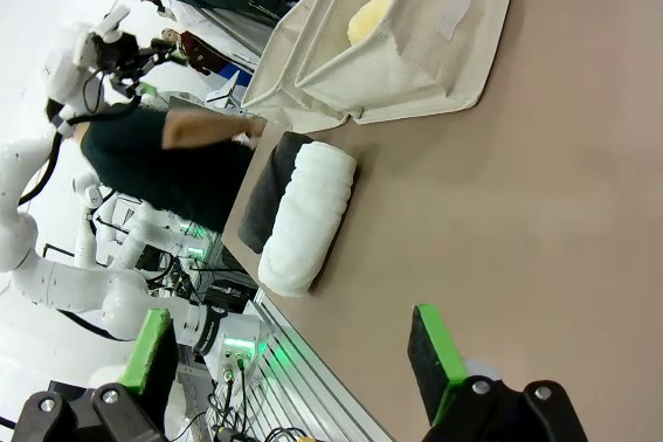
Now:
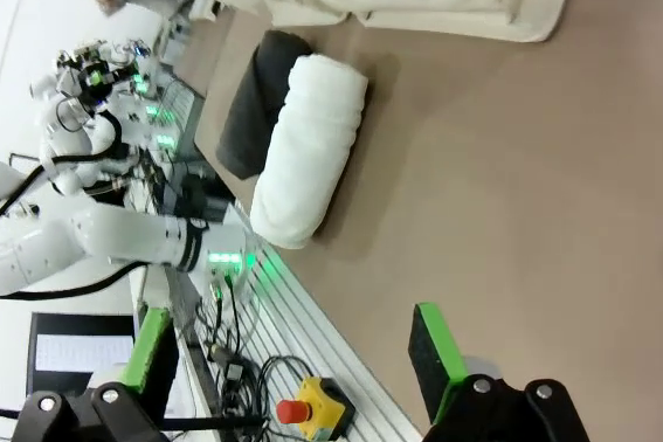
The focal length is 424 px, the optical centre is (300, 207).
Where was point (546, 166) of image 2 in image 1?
[475, 192]
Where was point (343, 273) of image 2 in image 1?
[331, 313]
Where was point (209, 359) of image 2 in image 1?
[216, 441]
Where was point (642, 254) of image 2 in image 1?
[546, 232]
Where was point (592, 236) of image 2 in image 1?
[508, 231]
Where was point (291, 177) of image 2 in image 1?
[292, 234]
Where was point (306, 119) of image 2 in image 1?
[306, 189]
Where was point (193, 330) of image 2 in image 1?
[203, 419]
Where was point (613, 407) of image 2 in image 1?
[540, 359]
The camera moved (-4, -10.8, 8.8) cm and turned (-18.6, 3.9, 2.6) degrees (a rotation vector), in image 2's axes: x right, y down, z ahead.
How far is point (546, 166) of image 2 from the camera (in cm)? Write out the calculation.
Same point in image 1: (475, 192)
Lens distortion: too large to triangulate
Estimated depth ≈ 26.0 cm
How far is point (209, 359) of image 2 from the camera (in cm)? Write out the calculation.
Same point in image 1: (216, 441)
Lens distortion: too large to triangulate
Estimated depth ≈ 101.2 cm
